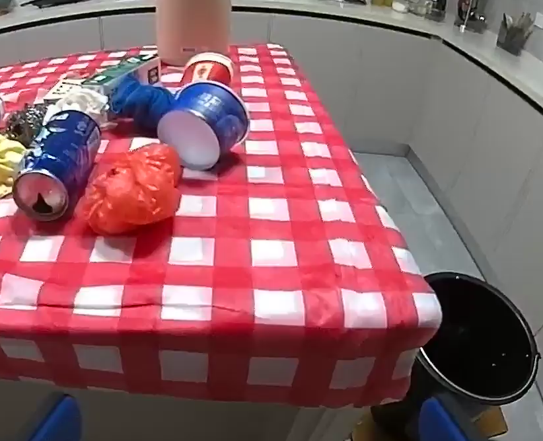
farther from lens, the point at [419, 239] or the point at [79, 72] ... point at [419, 239]
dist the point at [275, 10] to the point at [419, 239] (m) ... 1.3
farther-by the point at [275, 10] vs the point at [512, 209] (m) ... 0.3
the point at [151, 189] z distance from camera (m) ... 0.3
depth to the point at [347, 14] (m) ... 1.8
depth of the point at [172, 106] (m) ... 0.4
